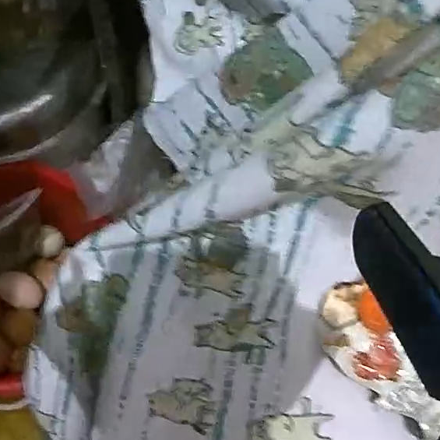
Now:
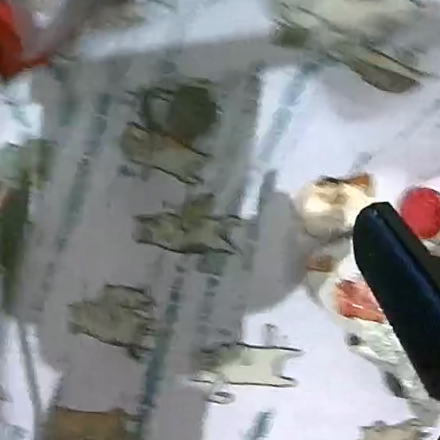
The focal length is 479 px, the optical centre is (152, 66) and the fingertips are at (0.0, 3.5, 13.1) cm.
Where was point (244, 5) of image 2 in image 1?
[254, 167]
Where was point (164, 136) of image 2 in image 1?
[210, 264]
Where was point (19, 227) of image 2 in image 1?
[101, 341]
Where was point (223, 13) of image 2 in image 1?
[242, 174]
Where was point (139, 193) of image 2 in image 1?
[194, 308]
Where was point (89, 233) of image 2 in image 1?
[158, 340]
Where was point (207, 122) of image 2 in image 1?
[241, 251]
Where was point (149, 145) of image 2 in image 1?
[199, 272]
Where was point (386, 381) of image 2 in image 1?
[406, 426]
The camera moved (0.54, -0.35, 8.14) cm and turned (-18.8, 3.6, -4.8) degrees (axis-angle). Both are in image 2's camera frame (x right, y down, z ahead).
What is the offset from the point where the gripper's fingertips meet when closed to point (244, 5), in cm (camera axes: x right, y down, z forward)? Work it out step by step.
Match in image 1: (254, 167)
Lens distortion: too large to triangulate
Estimated depth ≈ 12.5 cm
Right of the camera = (x - centre x) * depth / focal length = (244 - 152) * 12.5 / 479 = 2.4 cm
Down from the camera = (y - centre y) * depth / focal length = (5 - 66) * 12.5 / 479 = -1.6 cm
From the fingertips = (right, down, depth) - fingertips = (2.4, -1.6, 12.5) - (0.0, 3.5, 13.1) = (2.4, -5.1, -0.6) cm
Between the fingers? no
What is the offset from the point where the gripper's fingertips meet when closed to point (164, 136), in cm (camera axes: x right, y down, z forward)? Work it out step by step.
Match in image 1: (210, 264)
Lens distortion: too large to triangulate
Estimated depth ≈ 20.9 cm
Right of the camera = (x - centre x) * depth / focal length = (164 - 152) * 20.9 / 479 = 0.5 cm
Down from the camera = (y - centre y) * depth / focal length = (136 - 66) * 20.9 / 479 = 3.1 cm
From the fingertips = (right, down, depth) - fingertips = (0.5, 3.1, 20.9) - (0.0, 3.5, 13.1) = (0.5, -0.4, 7.8) cm
Between the fingers? no
